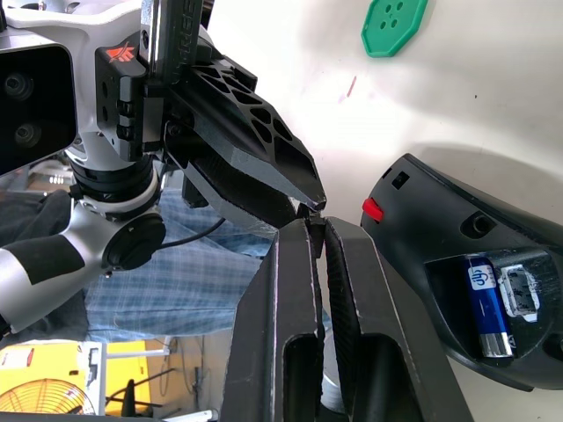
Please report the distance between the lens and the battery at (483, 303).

Around 4.8 in.

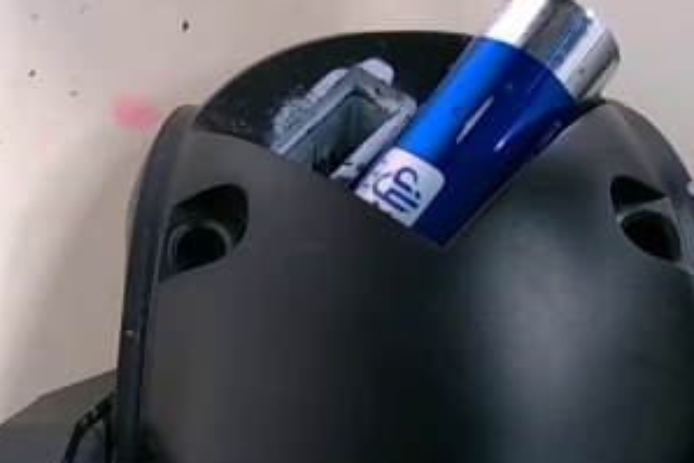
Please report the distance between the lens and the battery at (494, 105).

Around 3.5 in.

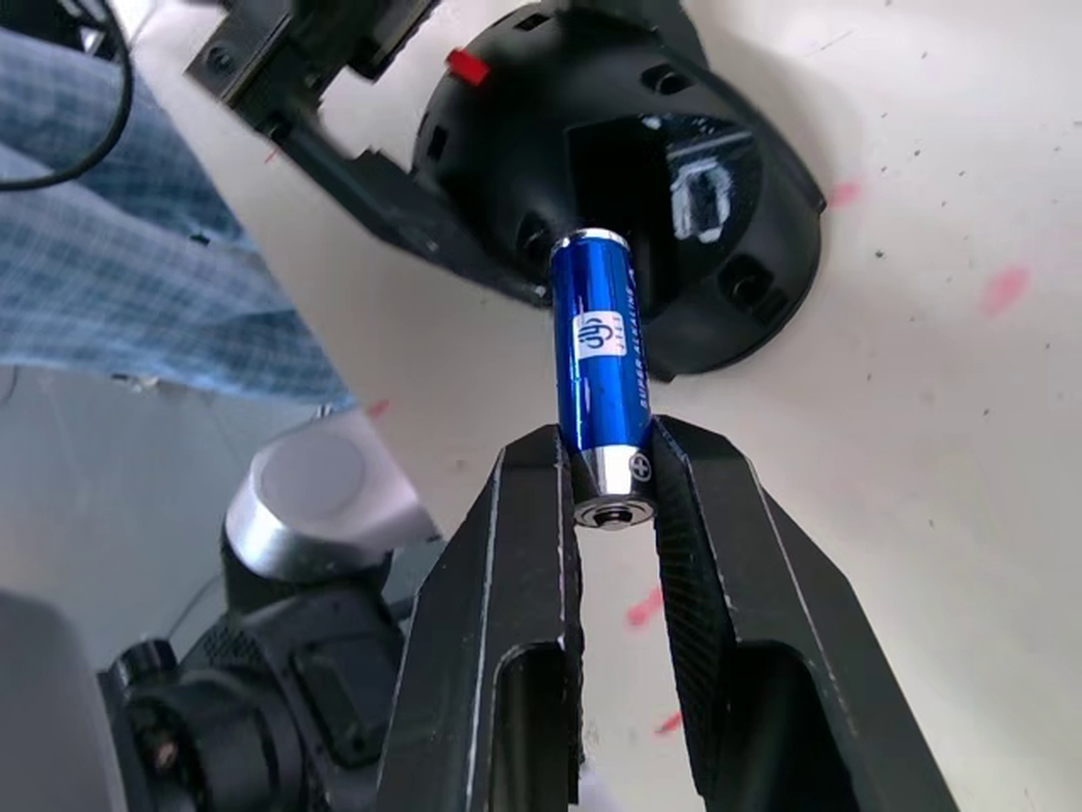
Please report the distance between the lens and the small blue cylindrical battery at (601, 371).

Around 4.0 in.

